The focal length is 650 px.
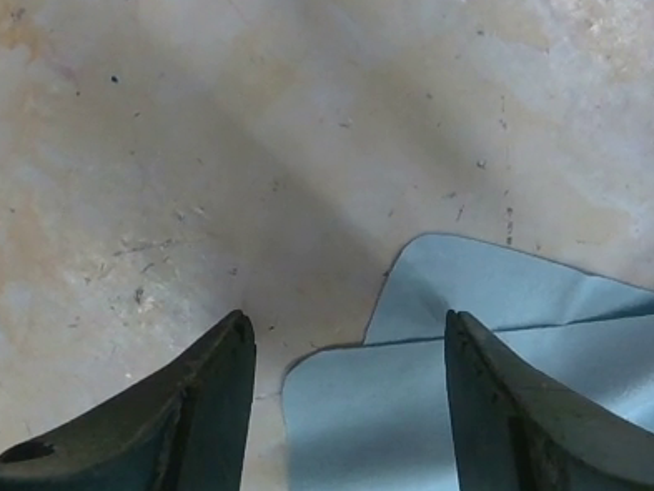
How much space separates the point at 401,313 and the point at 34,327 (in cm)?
8.6

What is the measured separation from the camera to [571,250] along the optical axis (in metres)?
0.15

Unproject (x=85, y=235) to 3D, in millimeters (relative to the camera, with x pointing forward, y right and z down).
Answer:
(145, -53, -2)

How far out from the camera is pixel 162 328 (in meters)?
0.15

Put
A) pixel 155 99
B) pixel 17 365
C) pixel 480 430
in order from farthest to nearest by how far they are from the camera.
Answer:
pixel 17 365
pixel 155 99
pixel 480 430

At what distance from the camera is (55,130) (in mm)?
137

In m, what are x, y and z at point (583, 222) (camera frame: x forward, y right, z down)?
(0.145, 0.058, -0.005)

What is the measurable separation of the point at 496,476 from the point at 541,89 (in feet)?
0.26

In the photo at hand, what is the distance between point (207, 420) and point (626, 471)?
0.06 m

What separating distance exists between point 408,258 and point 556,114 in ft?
0.15

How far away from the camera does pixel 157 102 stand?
0.14m

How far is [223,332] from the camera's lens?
13.0 centimetres

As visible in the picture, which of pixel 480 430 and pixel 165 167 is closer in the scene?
pixel 480 430

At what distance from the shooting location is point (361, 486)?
168mm

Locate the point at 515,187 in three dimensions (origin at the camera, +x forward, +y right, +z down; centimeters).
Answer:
(14.3, 4.2, -1.3)

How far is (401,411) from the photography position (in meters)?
0.16

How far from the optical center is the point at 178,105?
0.446ft

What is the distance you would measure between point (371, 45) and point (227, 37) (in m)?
0.03

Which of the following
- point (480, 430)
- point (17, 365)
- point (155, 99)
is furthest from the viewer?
point (17, 365)

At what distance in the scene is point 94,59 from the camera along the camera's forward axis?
133mm

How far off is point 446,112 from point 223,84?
47mm

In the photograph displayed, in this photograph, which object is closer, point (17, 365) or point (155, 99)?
point (155, 99)
